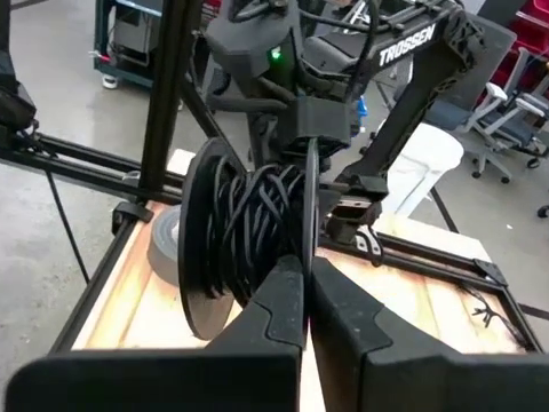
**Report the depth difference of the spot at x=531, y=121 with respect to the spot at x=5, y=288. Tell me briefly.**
It's 7.4 feet deeper.

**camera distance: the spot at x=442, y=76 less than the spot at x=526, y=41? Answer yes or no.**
Yes

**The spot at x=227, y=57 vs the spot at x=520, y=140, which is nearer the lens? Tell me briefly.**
Going with the spot at x=227, y=57.

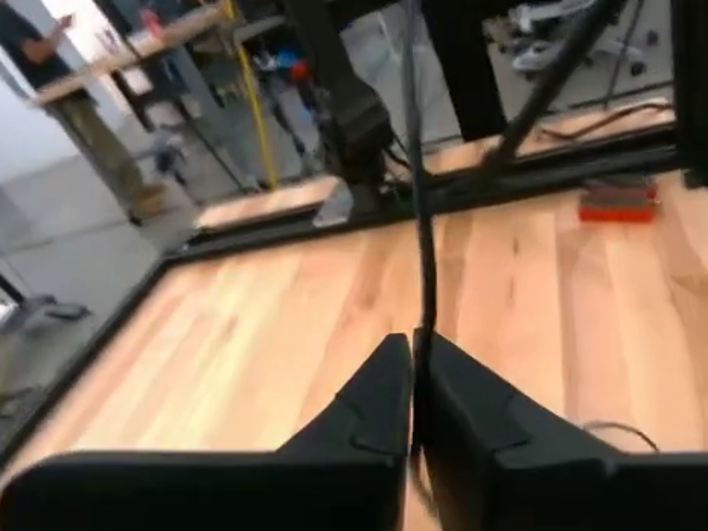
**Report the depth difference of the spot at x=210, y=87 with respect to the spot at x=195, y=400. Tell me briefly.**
It's 7.4 feet deeper.

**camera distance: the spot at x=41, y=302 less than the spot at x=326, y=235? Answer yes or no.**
No

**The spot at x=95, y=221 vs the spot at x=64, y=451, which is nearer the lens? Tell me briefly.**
Going with the spot at x=64, y=451.

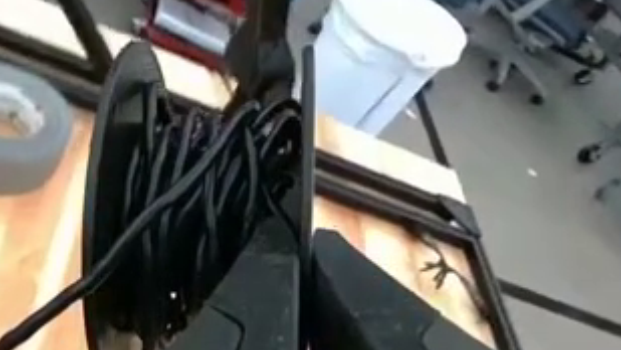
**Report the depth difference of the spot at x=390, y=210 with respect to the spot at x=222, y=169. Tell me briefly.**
It's 2.5 feet deeper.

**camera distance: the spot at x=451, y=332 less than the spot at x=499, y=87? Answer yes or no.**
Yes

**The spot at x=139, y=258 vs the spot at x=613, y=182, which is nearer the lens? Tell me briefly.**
Going with the spot at x=139, y=258.

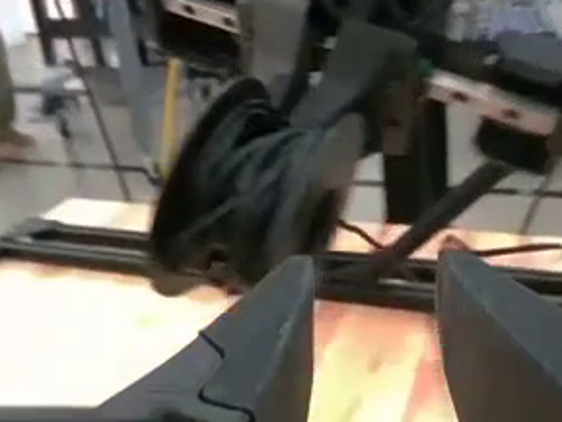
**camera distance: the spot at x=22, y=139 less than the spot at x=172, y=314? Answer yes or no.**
No

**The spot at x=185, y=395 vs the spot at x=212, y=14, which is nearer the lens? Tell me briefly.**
Going with the spot at x=185, y=395.

